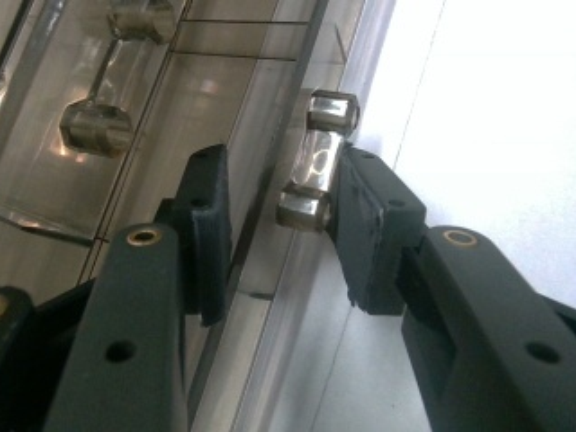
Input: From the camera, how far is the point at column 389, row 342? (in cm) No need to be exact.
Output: The point at column 389, row 342 sits about 10 cm away.
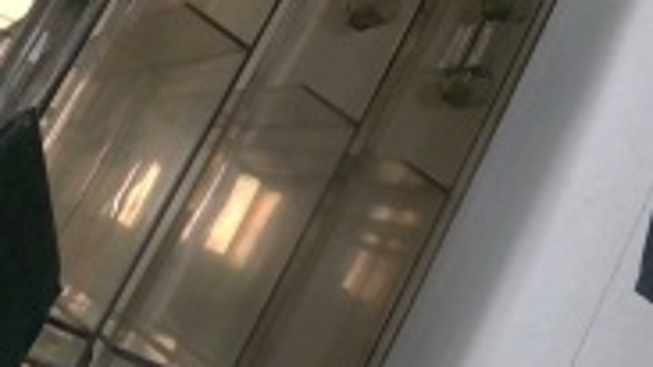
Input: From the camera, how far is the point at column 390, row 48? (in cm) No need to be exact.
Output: The point at column 390, row 48 sits about 19 cm away.
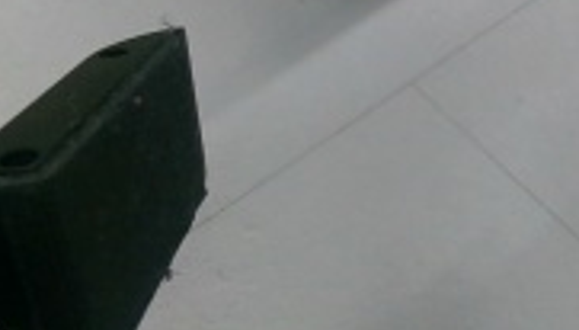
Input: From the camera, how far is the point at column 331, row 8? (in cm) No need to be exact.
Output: The point at column 331, row 8 sits about 20 cm away.
